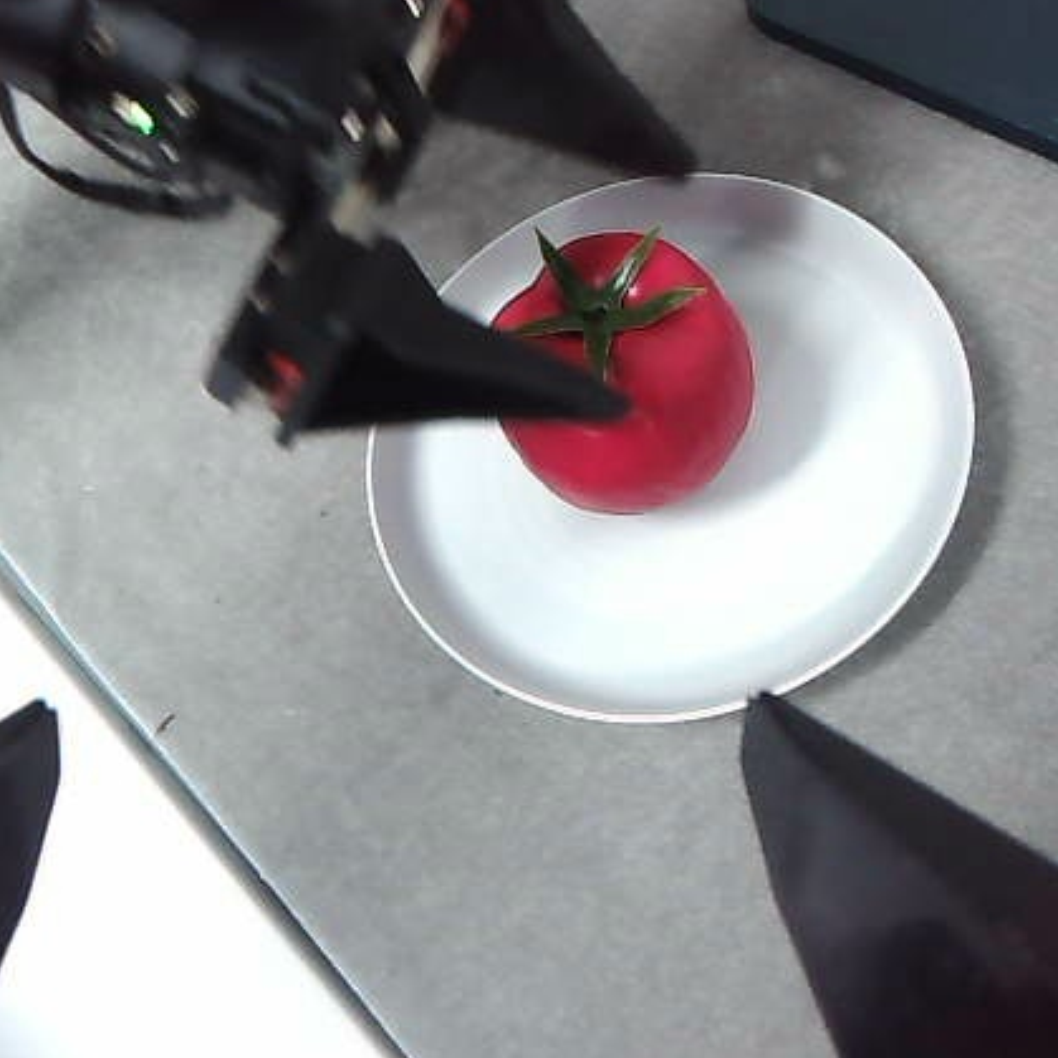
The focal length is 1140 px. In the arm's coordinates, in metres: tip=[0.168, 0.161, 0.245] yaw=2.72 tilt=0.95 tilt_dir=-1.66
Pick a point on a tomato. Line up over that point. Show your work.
Tomato: at (619, 304)
Where the gripper would land: (747, 951)
Offset right in the picture: about 0.000 m
Offset up in the picture: about 0.160 m
Picture right, in the arm's axes = (cos(yaw), sin(yaw)) = (cos(2.72), sin(2.72)) = (-0.912, 0.409)
Picture up, in the arm's axes = (-sin(yaw), cos(yaw)) = (-0.409, -0.912)
Move = offset right * picture right + offset up * picture up = 0.000 * (-0.912, 0.409) + 0.160 * (-0.409, -0.912) = (-0.065, -0.146) m
Goal = tip + move = (0.168, 0.161) + (-0.065, -0.146) = (0.103, 0.015) m
Length of the move = sqrt((-0.065)^2 + (-0.146)^2) = 0.160 m
Lined up to begin with (within 0.02 m)? 0.160 >= 0.02, so no
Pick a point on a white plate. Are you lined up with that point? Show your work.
White plate: at (715, 599)
Where the gripper would land: (747, 951)
Offset right in the picture: about 0.005 m, ignoring height (the point only appears left of the landing spot because of the viewpoint)
Offset up in the picture: about 0.096 m
Picture right, in the arm's axes = (cos(yaw), sin(yaw)) = (cos(2.72), sin(2.72)) = (-0.912, 0.409)
Picture up, in the arm's axes = (-sin(yaw), cos(yaw)) = (-0.409, -0.912)
Move = offset right * picture right + offset up * picture up = 0.005 * (-0.912, 0.409) + 0.096 * (-0.409, -0.912) = (-0.044, -0.086) m
Goal = tip + move = (0.168, 0.161) + (-0.044, -0.086) = (0.124, 0.075) m
Length of the move = sqrt((-0.044)^2 + (-0.086)^2) = 0.097 m
Lined up (within 0.02 m)? 0.097 >= 0.02, so no
